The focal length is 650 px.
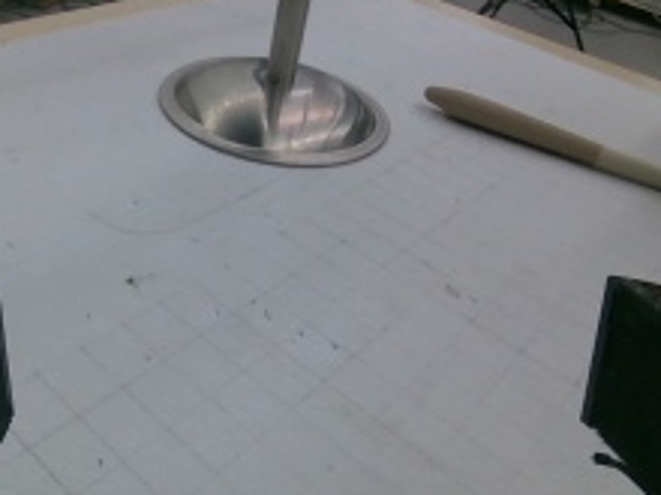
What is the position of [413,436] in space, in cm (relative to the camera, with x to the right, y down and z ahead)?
(2.9, 6.9, 24.1)

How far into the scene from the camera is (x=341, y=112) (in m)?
0.432

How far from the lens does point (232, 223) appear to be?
1.051 feet

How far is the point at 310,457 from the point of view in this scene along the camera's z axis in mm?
223

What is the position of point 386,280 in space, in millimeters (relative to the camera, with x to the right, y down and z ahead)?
(25, 16, 311)

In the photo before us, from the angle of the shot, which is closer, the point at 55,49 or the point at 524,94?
the point at 55,49

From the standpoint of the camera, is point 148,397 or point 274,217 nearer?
point 148,397

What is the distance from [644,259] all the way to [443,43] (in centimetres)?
30.0

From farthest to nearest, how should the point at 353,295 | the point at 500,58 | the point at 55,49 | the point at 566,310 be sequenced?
the point at 500,58
the point at 55,49
the point at 566,310
the point at 353,295

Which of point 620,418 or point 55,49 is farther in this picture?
point 55,49

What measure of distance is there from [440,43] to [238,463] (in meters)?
0.478

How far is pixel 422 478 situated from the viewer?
0.748 feet

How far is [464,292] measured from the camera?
318mm

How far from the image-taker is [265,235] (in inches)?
12.49

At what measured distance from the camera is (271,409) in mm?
235

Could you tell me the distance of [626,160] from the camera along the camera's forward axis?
1.480ft

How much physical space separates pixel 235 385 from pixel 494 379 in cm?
10.7

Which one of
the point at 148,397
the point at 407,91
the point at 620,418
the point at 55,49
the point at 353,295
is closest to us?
the point at 620,418

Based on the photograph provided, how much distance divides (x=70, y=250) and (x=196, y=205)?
0.072 meters

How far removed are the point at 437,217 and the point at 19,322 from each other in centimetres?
22.2

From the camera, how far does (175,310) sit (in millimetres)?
263

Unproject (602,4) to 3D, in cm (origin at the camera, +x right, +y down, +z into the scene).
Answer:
(126.9, -115.3, 335.1)

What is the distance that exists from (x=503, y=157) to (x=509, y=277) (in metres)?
0.131
